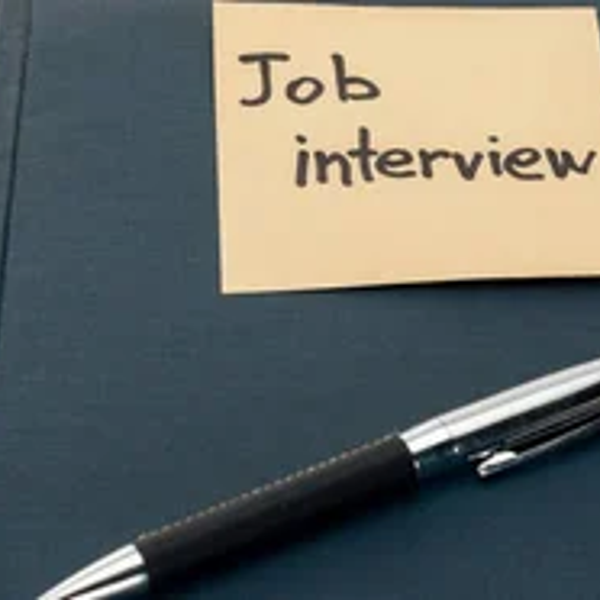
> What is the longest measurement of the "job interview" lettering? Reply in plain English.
I'd say 0.074 m.
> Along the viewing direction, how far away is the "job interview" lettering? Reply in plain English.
Close to 0.686 m.
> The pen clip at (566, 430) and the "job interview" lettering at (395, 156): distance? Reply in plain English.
Around 0.086 m.
